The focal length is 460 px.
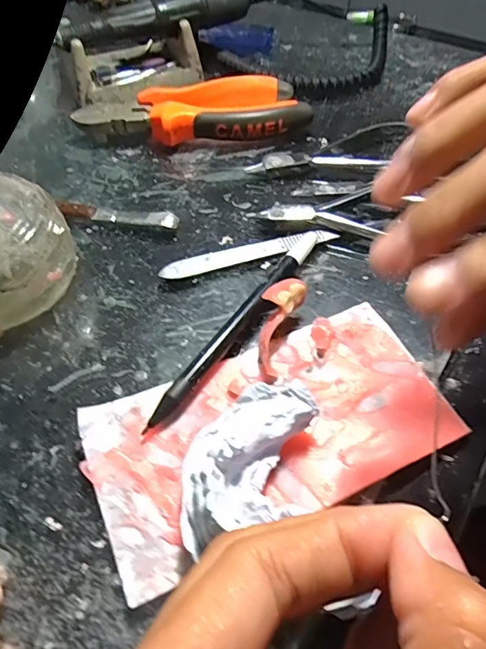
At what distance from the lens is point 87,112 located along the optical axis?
31.4cm

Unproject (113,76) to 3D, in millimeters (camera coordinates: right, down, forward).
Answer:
(-100, -192, 358)

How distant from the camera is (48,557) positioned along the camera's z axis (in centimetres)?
16.9

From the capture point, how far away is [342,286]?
242 mm

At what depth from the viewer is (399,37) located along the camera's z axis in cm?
42.9

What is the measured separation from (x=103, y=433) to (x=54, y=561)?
0.156ft

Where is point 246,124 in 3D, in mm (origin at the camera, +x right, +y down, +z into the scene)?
(2, -134, 310)

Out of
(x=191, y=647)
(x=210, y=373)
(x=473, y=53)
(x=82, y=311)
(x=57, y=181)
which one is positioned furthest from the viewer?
(x=473, y=53)

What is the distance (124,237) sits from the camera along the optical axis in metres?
0.267

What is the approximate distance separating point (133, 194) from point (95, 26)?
0.145 metres

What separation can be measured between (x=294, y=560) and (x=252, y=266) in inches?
6.98

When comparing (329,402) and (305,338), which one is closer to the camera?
(329,402)

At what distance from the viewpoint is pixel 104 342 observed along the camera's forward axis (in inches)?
8.72

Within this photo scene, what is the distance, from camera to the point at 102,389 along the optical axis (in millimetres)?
206

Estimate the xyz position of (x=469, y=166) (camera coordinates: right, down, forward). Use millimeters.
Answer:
(58, -41, 119)

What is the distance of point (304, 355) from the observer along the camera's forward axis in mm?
213

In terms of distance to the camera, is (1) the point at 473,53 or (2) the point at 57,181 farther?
(1) the point at 473,53

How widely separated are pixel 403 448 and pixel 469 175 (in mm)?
110

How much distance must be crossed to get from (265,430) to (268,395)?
0.014 metres

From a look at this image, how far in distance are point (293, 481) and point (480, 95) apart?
0.140m

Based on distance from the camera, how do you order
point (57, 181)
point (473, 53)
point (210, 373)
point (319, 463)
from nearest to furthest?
1. point (319, 463)
2. point (210, 373)
3. point (57, 181)
4. point (473, 53)

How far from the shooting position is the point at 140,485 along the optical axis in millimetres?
177

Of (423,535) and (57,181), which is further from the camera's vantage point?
(57,181)
